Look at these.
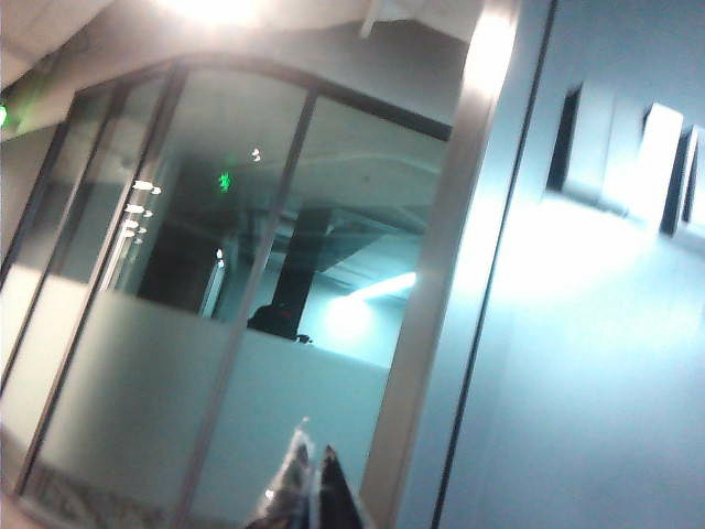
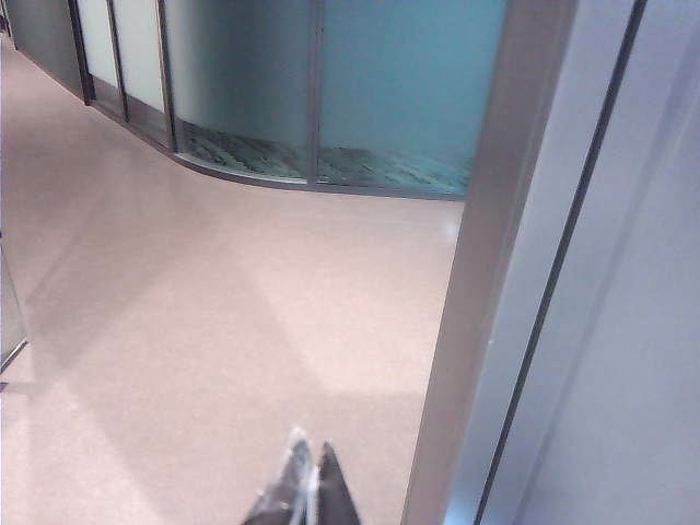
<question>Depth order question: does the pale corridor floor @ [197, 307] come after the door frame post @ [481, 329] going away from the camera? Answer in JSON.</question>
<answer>{"value": true}</answer>
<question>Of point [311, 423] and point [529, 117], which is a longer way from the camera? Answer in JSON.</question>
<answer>{"value": "point [311, 423]"}</answer>
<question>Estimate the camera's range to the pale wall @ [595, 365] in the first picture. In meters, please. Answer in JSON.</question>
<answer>{"value_m": 0.36}</answer>
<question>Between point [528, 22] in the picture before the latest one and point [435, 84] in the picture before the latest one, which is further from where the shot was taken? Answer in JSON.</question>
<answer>{"value": "point [435, 84] in the picture before the latest one"}</answer>
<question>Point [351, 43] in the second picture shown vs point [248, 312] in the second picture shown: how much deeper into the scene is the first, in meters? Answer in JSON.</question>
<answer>{"value_m": 0.67}</answer>
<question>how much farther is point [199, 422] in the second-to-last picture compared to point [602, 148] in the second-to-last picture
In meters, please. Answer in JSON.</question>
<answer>{"value_m": 2.02}</answer>
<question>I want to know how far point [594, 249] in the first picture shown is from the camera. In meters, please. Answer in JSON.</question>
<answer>{"value_m": 0.37}</answer>
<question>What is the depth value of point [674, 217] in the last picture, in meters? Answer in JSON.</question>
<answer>{"value_m": 0.25}</answer>
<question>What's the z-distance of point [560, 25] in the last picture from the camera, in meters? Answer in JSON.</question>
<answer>{"value_m": 0.21}</answer>
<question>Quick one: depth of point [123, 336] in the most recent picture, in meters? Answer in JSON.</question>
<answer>{"value_m": 1.44}</answer>
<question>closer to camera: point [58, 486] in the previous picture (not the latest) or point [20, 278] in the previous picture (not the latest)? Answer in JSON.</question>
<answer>{"value": "point [58, 486] in the previous picture (not the latest)"}</answer>
